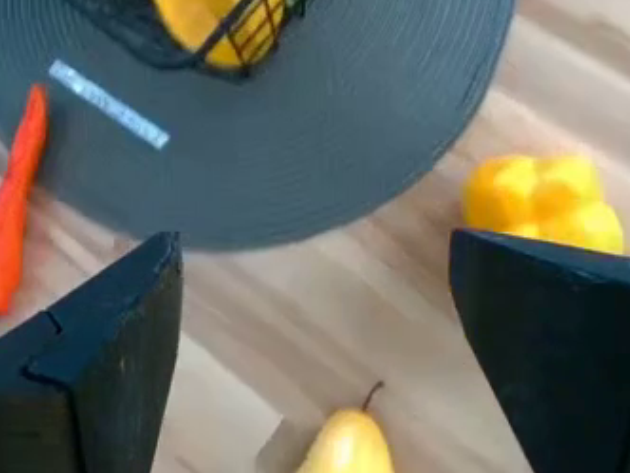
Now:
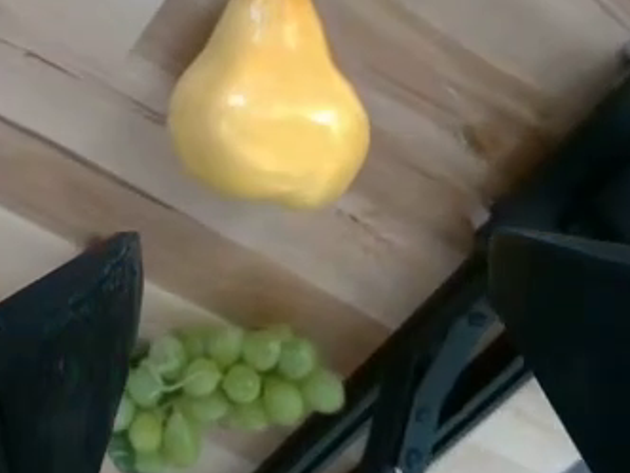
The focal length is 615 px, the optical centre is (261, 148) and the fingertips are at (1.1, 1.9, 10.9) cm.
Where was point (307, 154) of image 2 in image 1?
out of view
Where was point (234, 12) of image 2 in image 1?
[322, 440]
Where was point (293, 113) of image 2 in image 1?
out of view
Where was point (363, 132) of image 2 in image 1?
out of view
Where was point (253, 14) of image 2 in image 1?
[334, 444]
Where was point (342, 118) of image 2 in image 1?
out of view
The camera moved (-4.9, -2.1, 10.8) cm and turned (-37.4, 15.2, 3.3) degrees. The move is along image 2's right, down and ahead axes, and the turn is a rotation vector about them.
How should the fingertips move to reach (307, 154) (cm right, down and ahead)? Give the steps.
Same point in image 1: out of view, so can't triangulate
Depth by eye ≈ 21.6 cm
Right of the camera = (x - centre x) * depth / focal length = (307 - 261) * 21.6 / 615 = 1.6 cm
Down from the camera = (y - centre y) * depth / focal length = (154 - 148) * 21.6 / 615 = 0.2 cm
Offset = (right, down, depth) - fingertips = (1.6, 0.2, 21.6) - (1.1, 1.9, 10.9) = (0.5, -1.7, 10.7) cm
Would the fingertips close on that exact spot? no
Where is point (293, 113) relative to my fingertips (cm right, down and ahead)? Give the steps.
Same point in image 1: out of view, so can't triangulate
Depth by eye ≈ 21.2 cm
Right of the camera = (x - centre x) * depth / focal length = (293 - 261) * 21.2 / 615 = 1.1 cm
Down from the camera = (y - centre y) * depth / focal length = (113 - 148) * 21.2 / 615 = -1.2 cm
Offset = (right, down, depth) - fingertips = (1.1, -1.2, 21.2) - (1.1, 1.9, 10.9) = (0.0, -3.1, 10.3) cm
Would the fingertips close on that exact spot? no
